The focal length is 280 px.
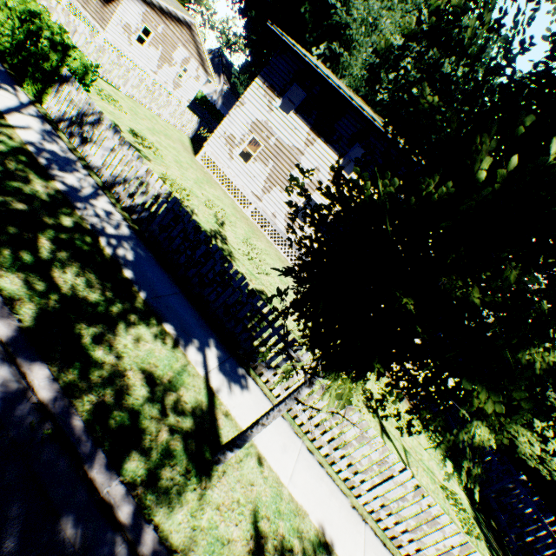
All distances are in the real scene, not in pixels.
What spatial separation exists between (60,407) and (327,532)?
172 inches

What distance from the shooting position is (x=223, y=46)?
55594 millimetres

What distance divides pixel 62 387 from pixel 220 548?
2566 millimetres

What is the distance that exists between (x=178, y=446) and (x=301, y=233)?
1348 cm

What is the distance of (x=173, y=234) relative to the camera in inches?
259

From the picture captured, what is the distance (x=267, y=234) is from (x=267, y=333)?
967cm

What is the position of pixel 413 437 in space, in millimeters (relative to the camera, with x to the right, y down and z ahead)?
(5273, 6223, 10852)

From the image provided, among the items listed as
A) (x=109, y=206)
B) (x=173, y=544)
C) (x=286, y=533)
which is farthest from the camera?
(x=109, y=206)

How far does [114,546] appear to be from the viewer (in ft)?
8.66

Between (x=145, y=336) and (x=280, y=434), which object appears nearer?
(x=145, y=336)

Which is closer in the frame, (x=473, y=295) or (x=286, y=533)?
(x=473, y=295)

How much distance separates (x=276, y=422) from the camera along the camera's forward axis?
5426 mm

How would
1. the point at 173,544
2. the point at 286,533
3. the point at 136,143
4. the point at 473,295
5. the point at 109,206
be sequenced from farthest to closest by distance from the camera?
the point at 136,143, the point at 109,206, the point at 286,533, the point at 173,544, the point at 473,295

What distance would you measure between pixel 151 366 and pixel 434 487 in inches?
396

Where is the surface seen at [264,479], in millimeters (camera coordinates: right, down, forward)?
(-207, 3102, 4270)

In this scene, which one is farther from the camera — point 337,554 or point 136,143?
point 136,143

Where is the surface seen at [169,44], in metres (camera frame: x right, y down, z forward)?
(-9.42, -20.31, 24.20)

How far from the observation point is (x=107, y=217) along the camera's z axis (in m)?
6.11

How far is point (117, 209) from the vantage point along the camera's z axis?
664 centimetres

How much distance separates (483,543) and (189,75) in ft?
123

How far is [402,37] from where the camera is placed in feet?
94.5

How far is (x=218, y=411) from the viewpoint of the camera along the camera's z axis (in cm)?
455

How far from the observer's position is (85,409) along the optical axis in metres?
3.17
